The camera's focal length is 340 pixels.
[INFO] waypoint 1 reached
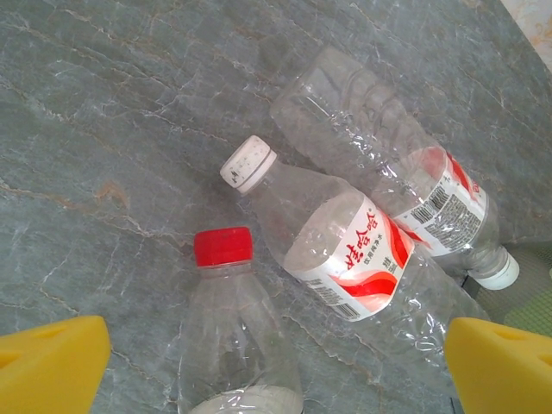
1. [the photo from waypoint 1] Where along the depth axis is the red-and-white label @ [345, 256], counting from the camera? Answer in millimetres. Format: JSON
{"answer_mm": 186}
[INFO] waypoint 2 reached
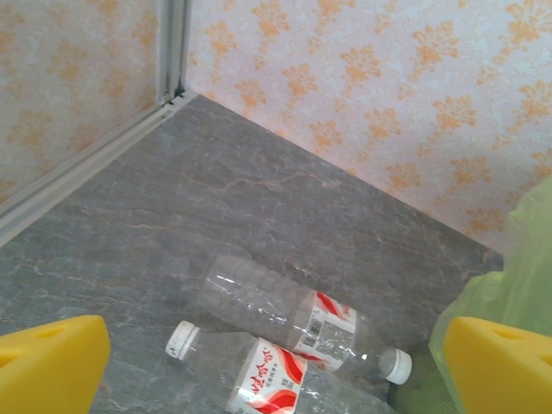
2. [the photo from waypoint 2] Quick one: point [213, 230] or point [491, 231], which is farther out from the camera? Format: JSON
{"answer": "point [491, 231]"}
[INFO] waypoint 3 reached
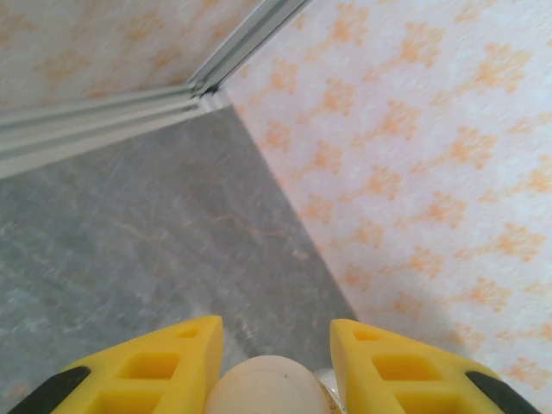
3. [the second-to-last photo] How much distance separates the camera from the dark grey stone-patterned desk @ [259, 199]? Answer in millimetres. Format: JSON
{"answer_mm": 480}
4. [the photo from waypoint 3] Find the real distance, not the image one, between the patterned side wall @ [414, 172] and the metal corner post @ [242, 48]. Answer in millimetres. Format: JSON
{"answer_mm": 317}
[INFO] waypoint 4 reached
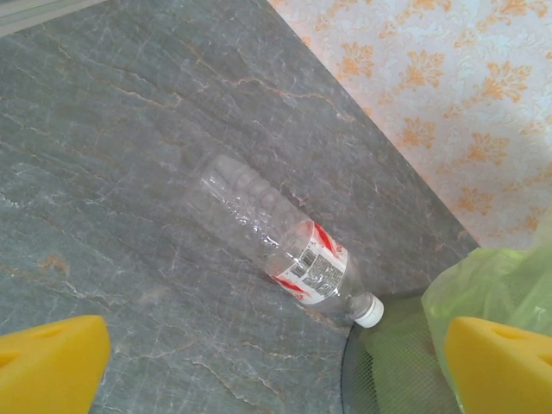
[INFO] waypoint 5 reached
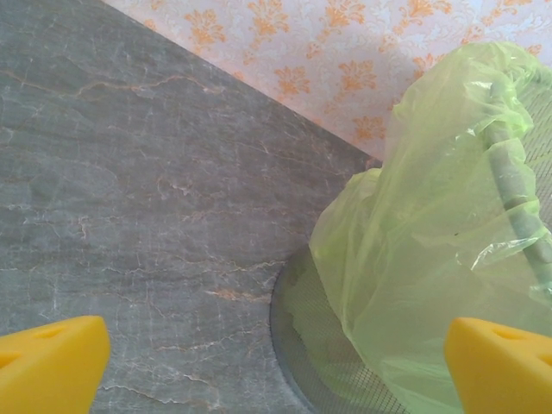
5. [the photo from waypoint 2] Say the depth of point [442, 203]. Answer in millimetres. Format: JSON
{"answer_mm": 543}
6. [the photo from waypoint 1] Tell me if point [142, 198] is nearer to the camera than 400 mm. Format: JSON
{"answer": true}
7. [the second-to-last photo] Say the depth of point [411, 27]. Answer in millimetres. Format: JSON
{"answer_mm": 425}
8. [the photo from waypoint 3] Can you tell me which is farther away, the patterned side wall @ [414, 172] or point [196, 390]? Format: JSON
{"answer": "patterned side wall @ [414, 172]"}
